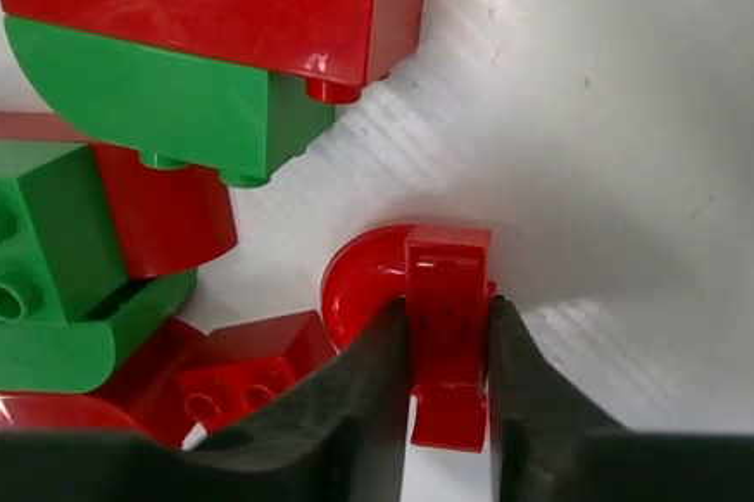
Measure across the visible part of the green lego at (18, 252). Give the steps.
Actual size ~ 3.4 cm
Edges: (18, 142), (18, 320)
Size in the image = 320 - 142 = 178 px
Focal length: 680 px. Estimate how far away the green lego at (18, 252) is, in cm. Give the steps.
Depth = focal length * actual size / size in the image = 680 * 3.4 / 178 = 13.0 cm
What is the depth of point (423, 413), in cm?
14.4
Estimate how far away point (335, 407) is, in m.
0.086
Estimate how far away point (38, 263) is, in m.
0.123
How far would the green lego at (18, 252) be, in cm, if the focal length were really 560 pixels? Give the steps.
Depth = focal length * actual size / size in the image = 560 * 3.4 / 178 = 10.7 cm
